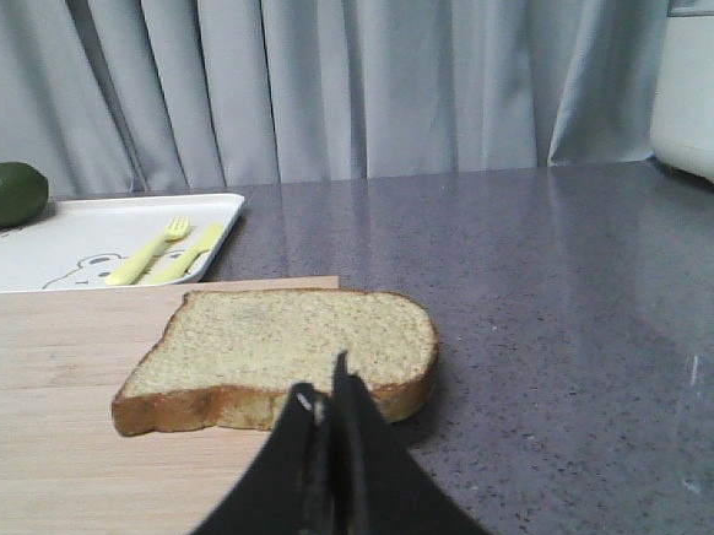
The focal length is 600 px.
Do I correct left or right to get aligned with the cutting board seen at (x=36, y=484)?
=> left
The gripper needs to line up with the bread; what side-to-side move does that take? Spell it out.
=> left by forty-five millimetres
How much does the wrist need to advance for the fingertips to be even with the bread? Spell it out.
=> one hundred sixty millimetres
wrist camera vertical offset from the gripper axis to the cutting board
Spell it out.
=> down by ninety-six millimetres
